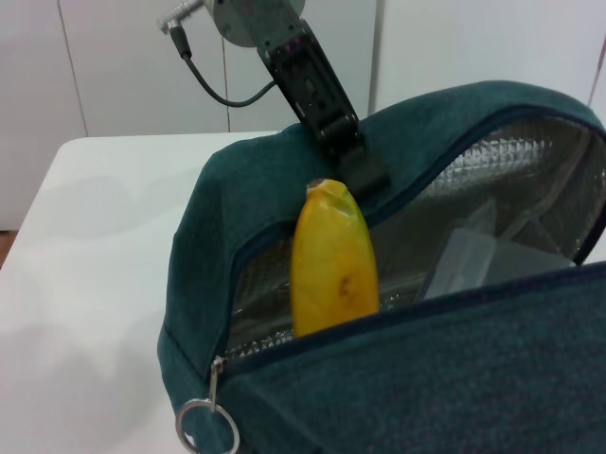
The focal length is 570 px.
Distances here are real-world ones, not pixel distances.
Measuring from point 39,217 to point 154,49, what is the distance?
3.271 ft

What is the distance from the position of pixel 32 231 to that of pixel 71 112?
111.0cm

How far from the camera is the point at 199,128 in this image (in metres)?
1.58

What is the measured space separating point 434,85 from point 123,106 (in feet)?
2.84

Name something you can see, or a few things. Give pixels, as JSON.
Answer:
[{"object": "clear plastic lunch box", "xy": [483, 261]}]

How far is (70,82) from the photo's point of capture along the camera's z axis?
148.7 centimetres

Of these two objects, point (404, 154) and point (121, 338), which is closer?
point (404, 154)

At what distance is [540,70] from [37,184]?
4.672ft

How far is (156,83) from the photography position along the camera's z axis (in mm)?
1500

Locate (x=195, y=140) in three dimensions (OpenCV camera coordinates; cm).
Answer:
(-14.2, -11.2, 72.0)

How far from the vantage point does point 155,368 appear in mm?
411

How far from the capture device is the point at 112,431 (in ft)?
1.20

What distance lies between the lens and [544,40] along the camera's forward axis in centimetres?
71.0

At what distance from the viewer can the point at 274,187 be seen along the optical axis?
26.4 centimetres

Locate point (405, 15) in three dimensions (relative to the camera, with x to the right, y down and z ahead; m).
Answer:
(0.200, -0.442, 1.192)

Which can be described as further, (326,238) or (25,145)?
(25,145)

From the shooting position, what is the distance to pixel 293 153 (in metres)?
0.29

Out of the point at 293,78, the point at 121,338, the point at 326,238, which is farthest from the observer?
the point at 121,338
